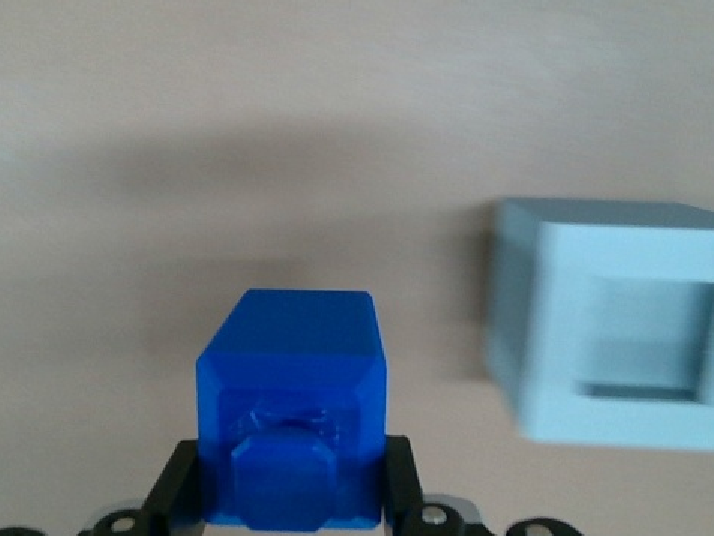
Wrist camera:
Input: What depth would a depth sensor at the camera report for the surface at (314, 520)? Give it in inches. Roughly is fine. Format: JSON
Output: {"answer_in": 5}
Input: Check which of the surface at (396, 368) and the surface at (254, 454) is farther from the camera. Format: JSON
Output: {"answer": "surface at (396, 368)"}
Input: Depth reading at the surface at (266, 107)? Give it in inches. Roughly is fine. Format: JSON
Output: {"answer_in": 11}
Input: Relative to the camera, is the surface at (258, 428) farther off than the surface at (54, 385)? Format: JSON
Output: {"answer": false}
